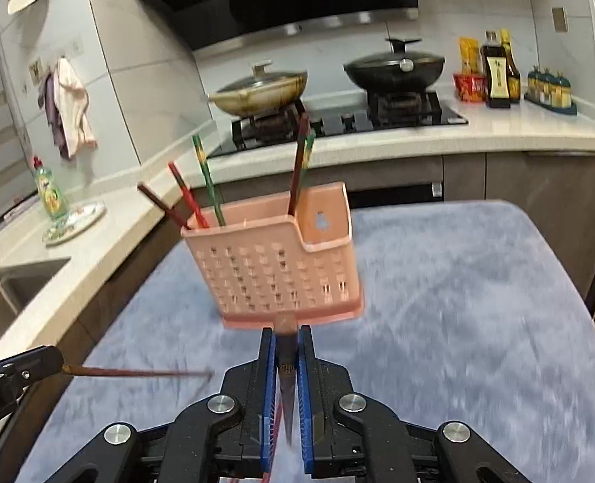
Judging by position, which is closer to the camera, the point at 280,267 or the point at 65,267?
the point at 280,267

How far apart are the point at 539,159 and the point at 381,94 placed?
50.3 centimetres

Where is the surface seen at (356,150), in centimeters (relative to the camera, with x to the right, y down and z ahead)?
(14.2, -21.7, 77.2)

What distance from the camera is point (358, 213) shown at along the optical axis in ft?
1.97

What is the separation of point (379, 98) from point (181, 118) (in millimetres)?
696

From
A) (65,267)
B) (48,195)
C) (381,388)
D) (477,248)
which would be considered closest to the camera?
(381,388)

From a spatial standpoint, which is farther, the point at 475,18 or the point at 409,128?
the point at 475,18

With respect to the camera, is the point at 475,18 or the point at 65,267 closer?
the point at 65,267

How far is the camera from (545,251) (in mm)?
392

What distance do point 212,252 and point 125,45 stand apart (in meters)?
0.86

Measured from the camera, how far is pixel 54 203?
0.87 meters

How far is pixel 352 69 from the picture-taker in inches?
35.51

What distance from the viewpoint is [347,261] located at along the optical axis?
0.35 metres

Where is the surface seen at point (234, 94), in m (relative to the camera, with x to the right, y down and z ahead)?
(-0.177, -0.423, 0.887)

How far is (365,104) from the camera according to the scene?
1.18 m

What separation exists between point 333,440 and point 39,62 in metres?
1.23

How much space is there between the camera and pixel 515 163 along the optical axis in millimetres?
717

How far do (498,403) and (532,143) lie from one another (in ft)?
2.33

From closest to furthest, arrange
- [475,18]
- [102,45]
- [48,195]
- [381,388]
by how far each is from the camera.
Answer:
1. [381,388]
2. [102,45]
3. [48,195]
4. [475,18]

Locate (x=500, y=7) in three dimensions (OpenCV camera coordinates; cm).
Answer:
(81.0, -94.2, 90.1)

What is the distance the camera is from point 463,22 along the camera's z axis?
98.1 centimetres

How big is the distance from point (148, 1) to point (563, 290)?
131.3 cm

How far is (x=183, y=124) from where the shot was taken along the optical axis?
1128 mm
